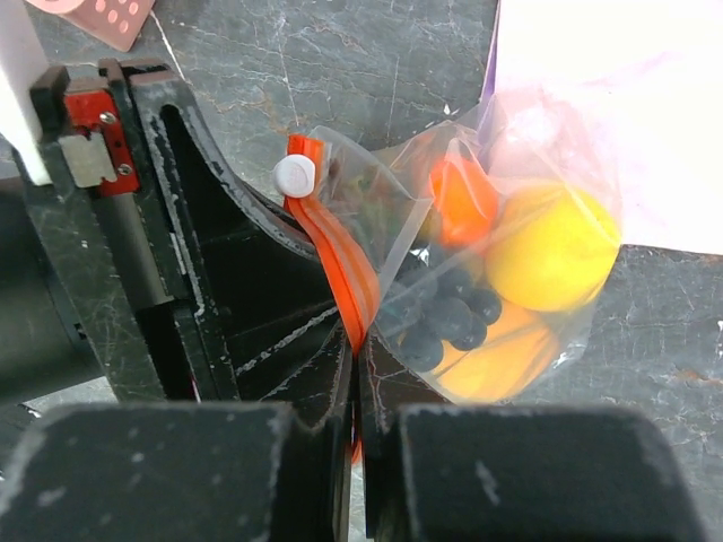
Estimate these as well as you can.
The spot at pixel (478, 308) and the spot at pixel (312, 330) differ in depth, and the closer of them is the spot at pixel (312, 330).
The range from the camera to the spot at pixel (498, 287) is 29.0 centimetres.
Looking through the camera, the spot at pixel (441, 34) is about 33.6 centimetres away.
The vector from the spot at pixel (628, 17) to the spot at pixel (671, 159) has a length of 10.9 centimetres.
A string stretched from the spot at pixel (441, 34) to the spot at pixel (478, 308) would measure 21.3 centimetres.
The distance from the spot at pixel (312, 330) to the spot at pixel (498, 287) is 18.5 centimetres.
